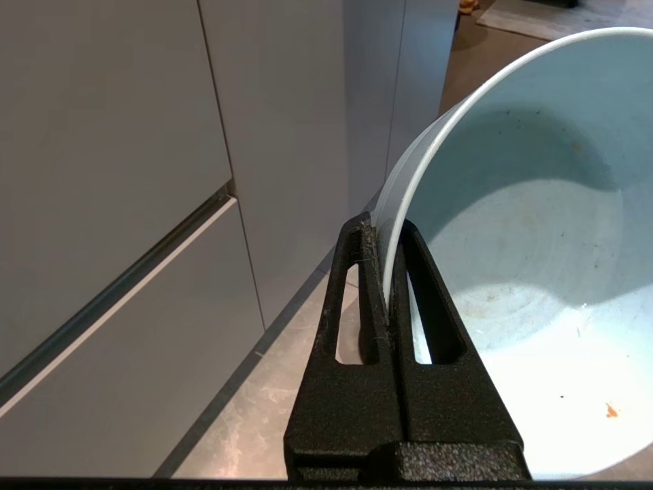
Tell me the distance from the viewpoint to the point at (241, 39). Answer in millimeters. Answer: 458
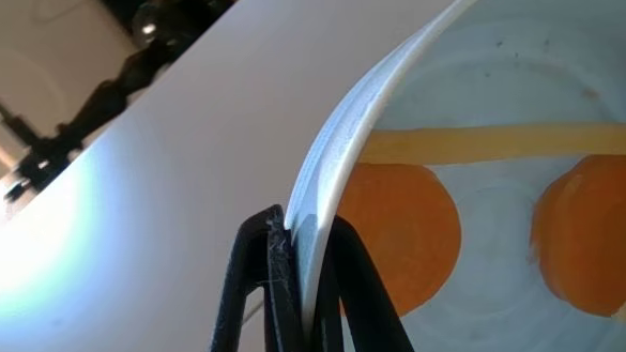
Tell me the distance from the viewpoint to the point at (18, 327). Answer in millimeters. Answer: 577
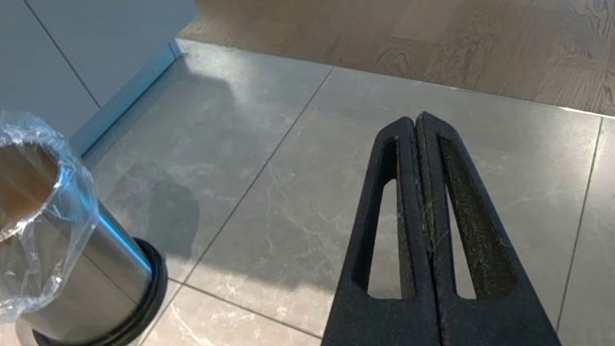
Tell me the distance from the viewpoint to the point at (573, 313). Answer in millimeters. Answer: 753
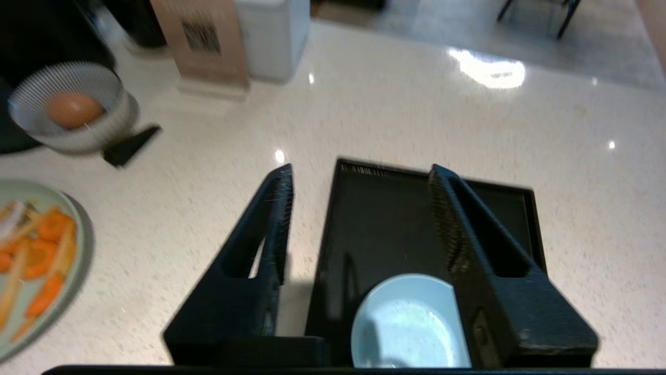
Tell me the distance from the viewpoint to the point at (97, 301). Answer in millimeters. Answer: 334
